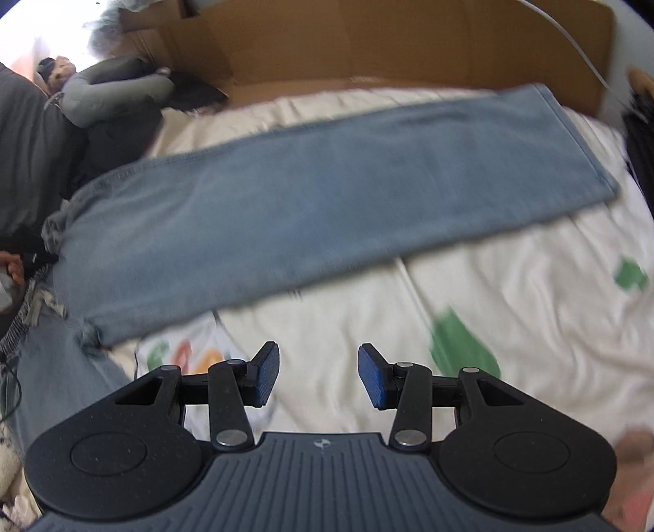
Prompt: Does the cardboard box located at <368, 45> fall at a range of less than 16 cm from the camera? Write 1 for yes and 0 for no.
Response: 0

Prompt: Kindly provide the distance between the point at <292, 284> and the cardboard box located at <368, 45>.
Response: 42 cm

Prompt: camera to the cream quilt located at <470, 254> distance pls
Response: 23 cm

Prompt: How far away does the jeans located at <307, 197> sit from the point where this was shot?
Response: 28 cm

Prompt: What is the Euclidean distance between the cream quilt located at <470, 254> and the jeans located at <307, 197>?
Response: 15 cm

